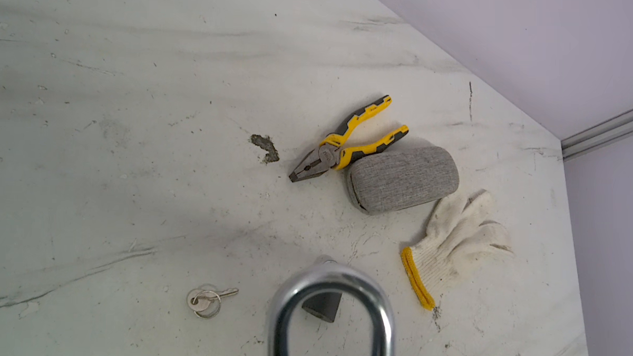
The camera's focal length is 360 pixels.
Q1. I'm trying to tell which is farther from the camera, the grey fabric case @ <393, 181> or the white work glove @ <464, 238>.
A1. white work glove

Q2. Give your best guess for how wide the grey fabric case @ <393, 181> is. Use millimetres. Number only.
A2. 57

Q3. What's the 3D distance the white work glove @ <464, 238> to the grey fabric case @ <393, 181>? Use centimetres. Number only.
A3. 14.2

